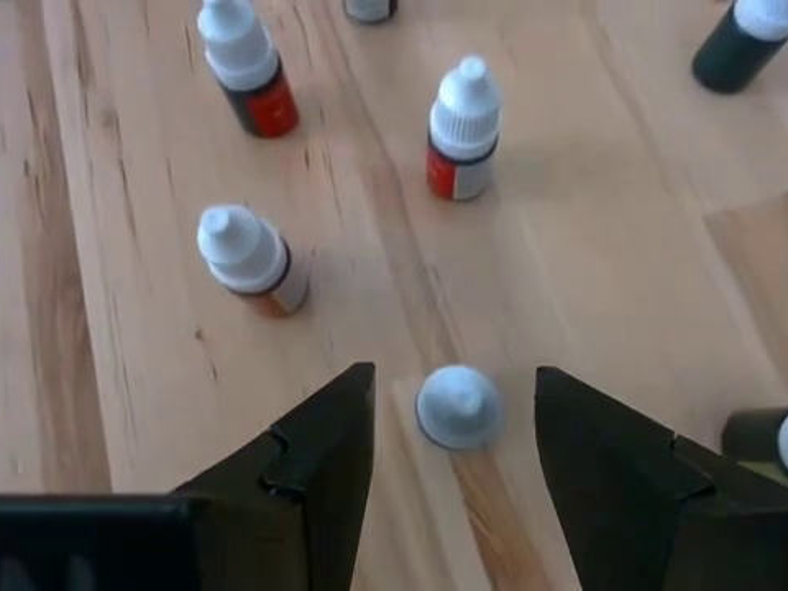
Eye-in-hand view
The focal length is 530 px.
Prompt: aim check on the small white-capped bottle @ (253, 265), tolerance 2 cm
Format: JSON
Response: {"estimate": false}

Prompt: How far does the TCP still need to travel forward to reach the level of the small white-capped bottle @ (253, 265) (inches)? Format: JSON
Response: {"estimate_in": 0.7}

